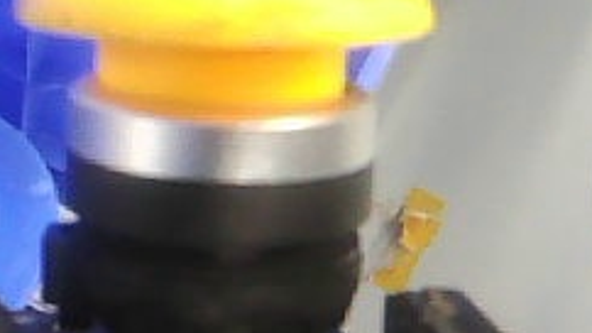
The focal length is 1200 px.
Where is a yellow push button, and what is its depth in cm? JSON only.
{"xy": [201, 33], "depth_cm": 9.0}
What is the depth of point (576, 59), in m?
1.487
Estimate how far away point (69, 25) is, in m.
0.101
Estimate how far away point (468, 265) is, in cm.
134.1
